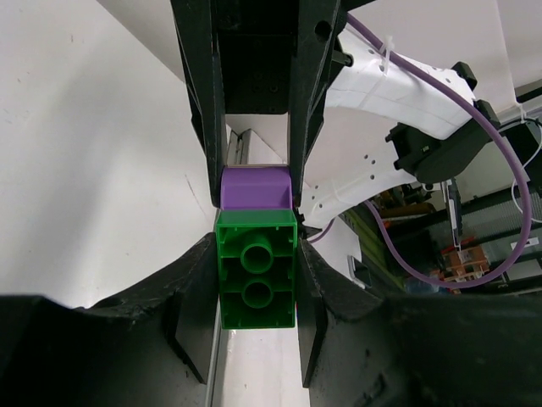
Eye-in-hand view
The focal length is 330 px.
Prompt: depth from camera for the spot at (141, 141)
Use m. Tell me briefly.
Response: Looks like 0.536 m.

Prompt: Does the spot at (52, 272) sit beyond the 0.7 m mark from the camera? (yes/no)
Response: No.

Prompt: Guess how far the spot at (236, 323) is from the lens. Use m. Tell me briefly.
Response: Roughly 0.142 m from the viewpoint.

